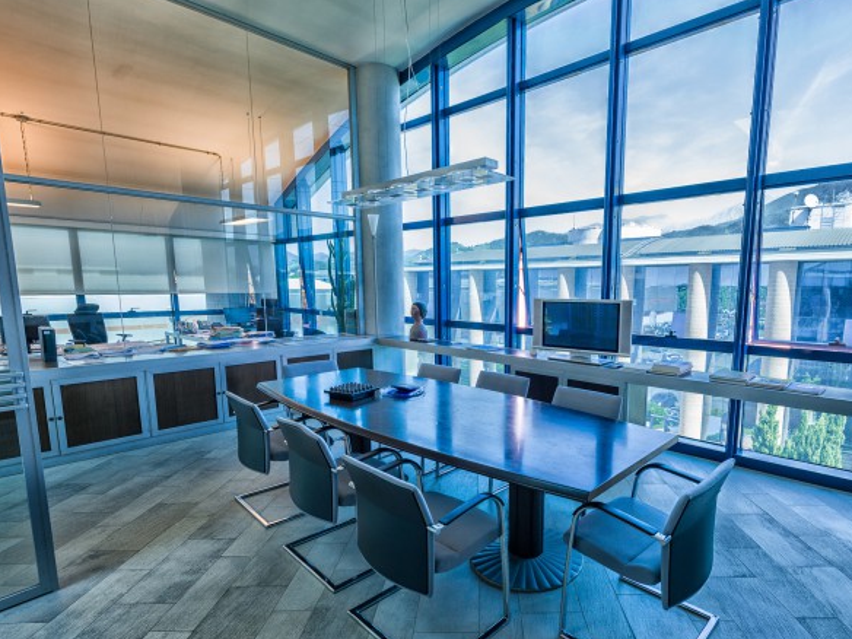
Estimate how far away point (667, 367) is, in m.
3.76
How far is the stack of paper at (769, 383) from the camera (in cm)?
332.6
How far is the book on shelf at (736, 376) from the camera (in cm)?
347.5
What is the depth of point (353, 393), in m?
3.14
